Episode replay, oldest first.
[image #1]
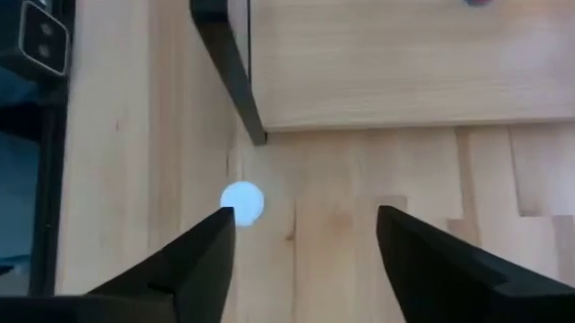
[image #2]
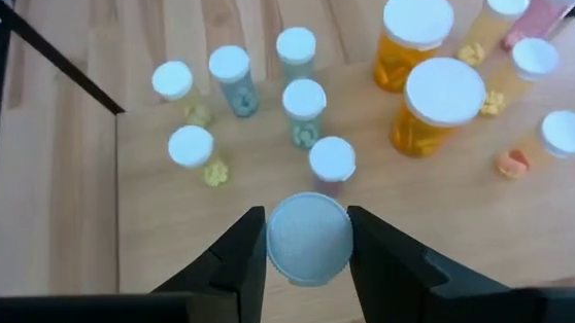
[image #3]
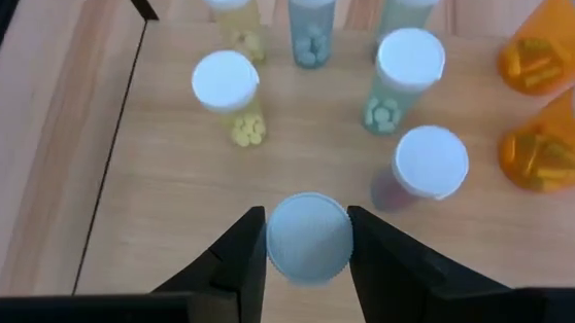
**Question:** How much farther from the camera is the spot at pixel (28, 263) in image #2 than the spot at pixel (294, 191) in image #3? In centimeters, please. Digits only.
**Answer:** 10.9

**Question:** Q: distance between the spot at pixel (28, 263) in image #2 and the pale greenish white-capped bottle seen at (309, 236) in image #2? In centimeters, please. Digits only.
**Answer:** 32.0

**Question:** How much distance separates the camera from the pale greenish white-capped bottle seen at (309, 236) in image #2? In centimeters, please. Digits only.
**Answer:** 9.6

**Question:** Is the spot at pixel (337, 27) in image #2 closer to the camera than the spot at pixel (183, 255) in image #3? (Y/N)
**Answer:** N.

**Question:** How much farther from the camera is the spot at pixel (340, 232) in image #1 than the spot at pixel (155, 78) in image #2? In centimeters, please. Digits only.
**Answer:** 4.0

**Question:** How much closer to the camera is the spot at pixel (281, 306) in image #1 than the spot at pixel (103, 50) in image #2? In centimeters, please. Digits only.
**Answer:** 11.7

